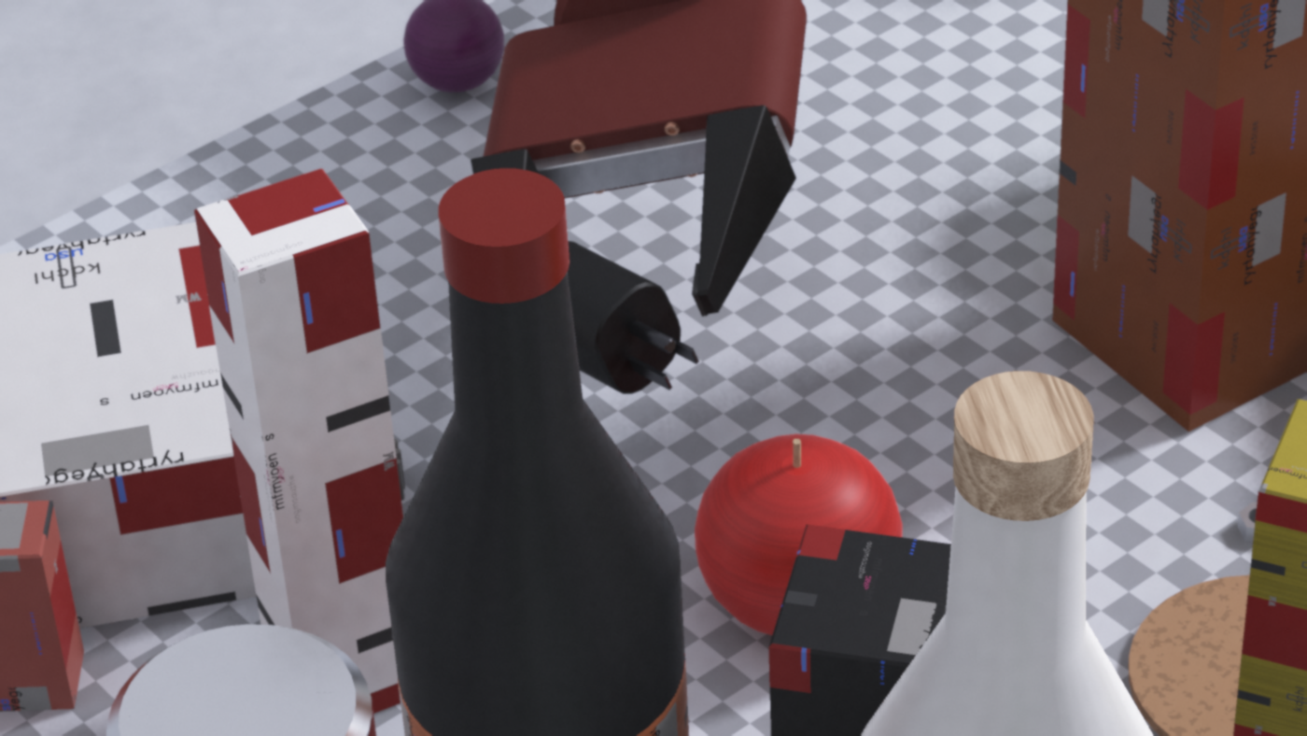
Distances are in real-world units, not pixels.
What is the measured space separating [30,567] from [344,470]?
0.363 feet

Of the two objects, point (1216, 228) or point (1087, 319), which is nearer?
point (1216, 228)

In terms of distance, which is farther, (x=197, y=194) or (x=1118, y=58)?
(x=197, y=194)

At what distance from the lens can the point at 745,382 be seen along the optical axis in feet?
3.95

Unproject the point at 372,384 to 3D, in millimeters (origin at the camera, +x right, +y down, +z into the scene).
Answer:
(-84, 5, 1002)

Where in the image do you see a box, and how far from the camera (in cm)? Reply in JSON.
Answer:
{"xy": [122, 421], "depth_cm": 110.2}

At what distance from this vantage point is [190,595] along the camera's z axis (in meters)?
1.12

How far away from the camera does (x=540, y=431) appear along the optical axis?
32.25 inches

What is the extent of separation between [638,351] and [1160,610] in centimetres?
19.1

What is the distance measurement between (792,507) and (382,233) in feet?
0.90

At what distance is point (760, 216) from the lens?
3.670 ft

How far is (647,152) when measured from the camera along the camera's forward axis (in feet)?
3.75

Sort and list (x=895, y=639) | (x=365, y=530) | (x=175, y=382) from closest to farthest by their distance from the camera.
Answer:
(x=895, y=639) < (x=365, y=530) < (x=175, y=382)

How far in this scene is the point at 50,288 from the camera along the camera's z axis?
1.16 meters

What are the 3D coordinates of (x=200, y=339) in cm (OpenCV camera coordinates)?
(-15.2, -1.0, 113.2)

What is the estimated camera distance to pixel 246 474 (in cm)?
103.2

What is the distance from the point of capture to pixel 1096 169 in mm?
1157

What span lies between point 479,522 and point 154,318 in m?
0.34
